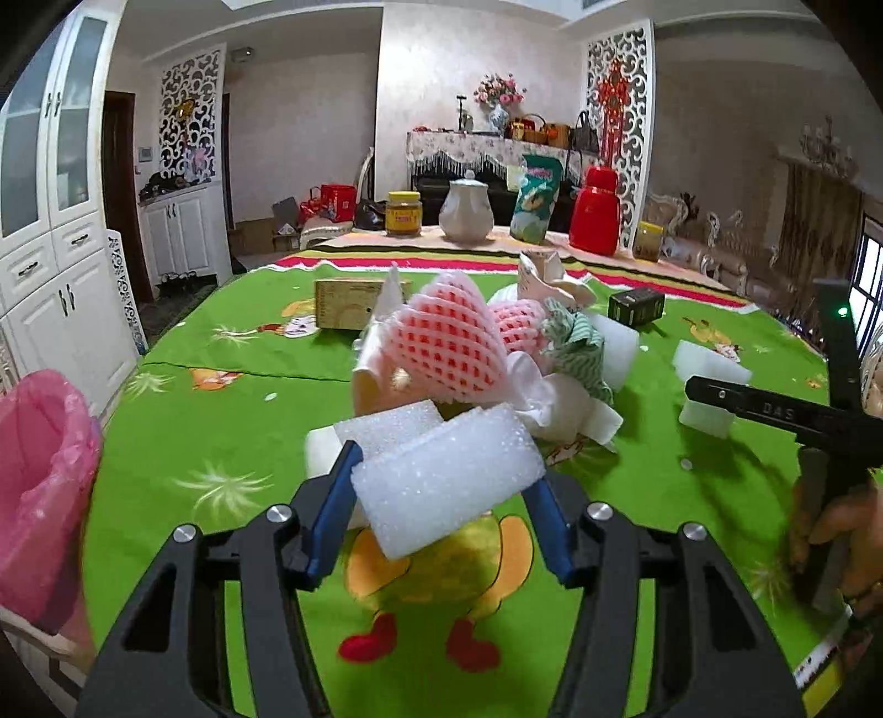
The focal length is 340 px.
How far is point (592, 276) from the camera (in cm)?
55.7
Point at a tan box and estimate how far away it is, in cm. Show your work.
Position in the image: (345, 302)
Edge pixels: (347, 329), (348, 278)
Apparent size = √((348 − 347)² + (329 − 278)²) = 51 px
True size ≈ 5.3 cm
Distance = focal length × true size / apparent size = 340 × 5.3 / 51 = 35.3 cm
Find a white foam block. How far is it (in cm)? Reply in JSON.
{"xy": [418, 492], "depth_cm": 9.5}
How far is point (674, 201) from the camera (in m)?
2.576
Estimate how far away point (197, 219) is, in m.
2.237
